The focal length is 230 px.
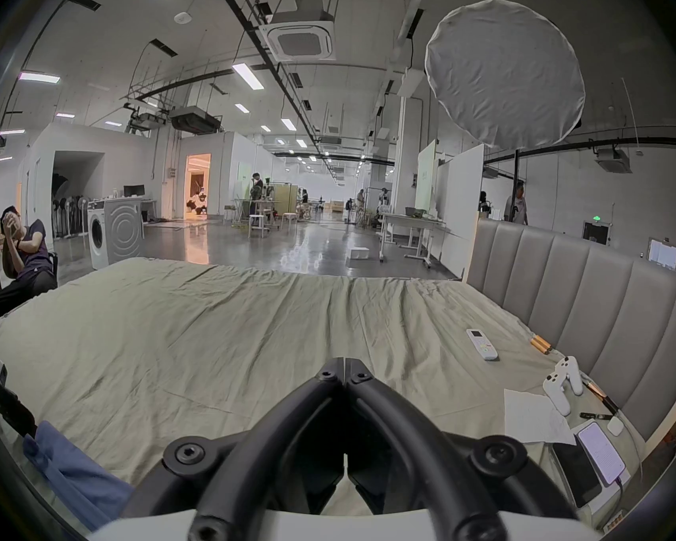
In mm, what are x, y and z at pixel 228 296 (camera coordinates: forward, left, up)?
(716, 375, -91)

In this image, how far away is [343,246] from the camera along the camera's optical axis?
432.2cm

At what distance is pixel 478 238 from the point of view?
3.153 ft

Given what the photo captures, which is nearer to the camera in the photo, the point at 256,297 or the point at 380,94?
the point at 256,297

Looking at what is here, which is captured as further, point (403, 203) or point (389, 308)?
point (403, 203)

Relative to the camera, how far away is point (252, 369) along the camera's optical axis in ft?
1.349

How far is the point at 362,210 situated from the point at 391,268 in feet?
13.947

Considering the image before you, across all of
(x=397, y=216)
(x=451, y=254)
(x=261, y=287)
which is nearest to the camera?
(x=261, y=287)

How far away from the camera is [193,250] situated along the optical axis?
10.742ft

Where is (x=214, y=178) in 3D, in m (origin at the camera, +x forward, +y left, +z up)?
(6.193, 4.024, 2.921)

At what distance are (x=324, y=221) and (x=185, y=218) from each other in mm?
4724

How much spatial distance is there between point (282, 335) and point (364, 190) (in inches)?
275.69

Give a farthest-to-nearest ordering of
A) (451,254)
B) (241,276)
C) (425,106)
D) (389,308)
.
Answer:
(425,106) → (451,254) → (241,276) → (389,308)

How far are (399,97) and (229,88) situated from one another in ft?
17.299

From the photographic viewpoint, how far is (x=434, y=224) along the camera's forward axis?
128.18 inches

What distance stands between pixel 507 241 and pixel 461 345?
0.524 metres

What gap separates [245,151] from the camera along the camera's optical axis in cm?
659.1

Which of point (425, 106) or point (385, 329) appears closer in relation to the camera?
point (385, 329)

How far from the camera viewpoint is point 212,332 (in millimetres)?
508

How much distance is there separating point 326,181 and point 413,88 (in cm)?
417.3

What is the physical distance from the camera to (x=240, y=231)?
5041 millimetres

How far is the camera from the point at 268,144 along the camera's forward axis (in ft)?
23.088

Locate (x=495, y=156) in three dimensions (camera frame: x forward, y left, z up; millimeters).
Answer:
(6855, -6355, 4594)
